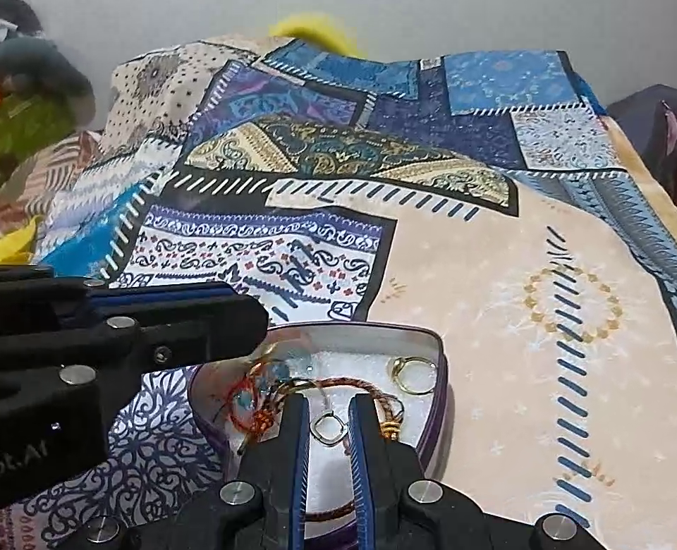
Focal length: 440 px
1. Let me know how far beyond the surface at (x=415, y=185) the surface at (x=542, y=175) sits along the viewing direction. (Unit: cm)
15.4
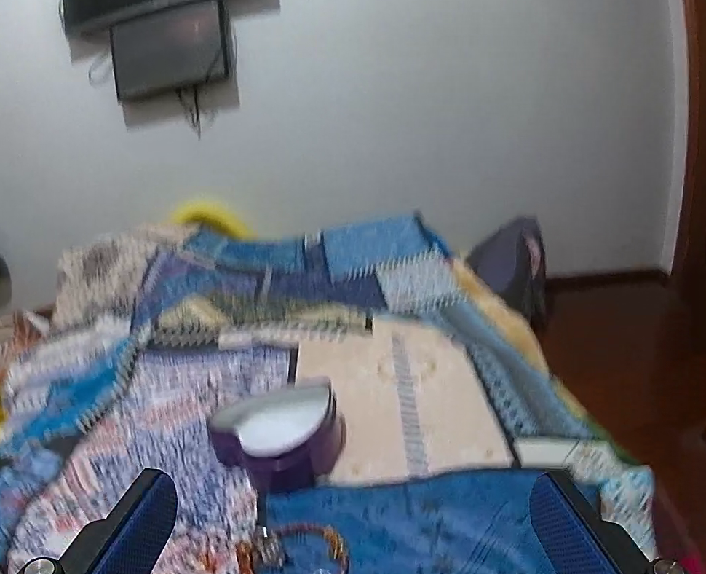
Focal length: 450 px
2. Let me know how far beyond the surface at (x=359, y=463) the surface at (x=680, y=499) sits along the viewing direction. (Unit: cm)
50.7
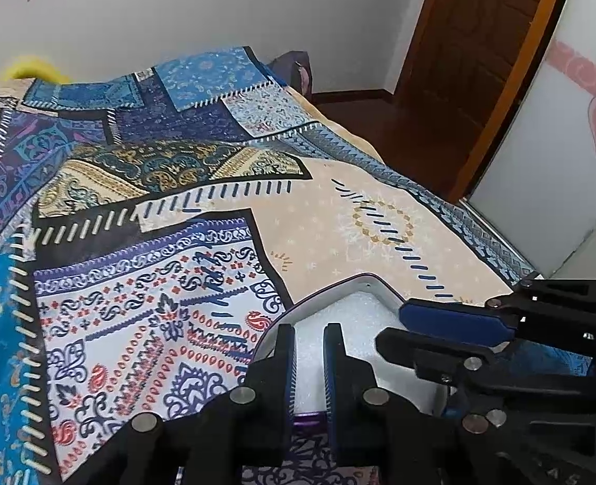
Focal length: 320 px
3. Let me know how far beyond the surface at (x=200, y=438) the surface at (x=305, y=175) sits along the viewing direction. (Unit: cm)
23.4
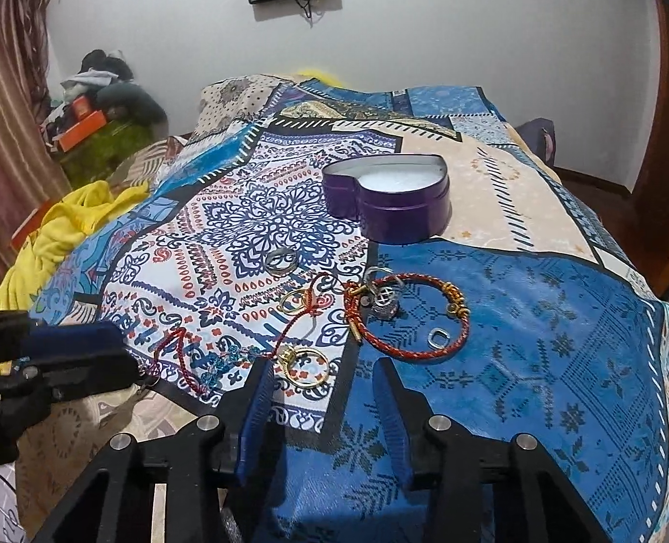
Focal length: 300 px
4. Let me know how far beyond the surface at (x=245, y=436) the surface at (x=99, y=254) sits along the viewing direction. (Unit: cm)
11.1
